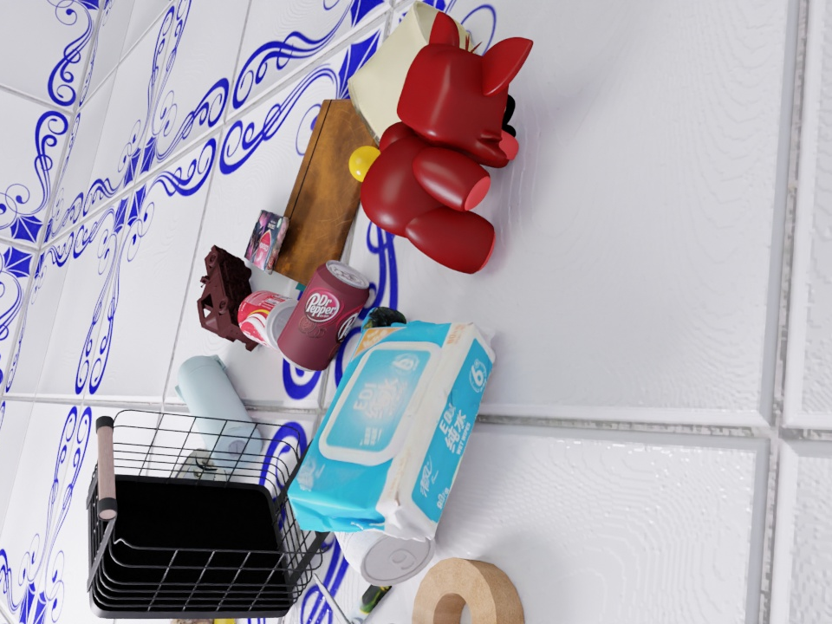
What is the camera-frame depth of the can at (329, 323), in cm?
85.8
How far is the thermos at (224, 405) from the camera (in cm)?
103.7
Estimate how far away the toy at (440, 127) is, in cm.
69.5
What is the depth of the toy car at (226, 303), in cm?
108.5
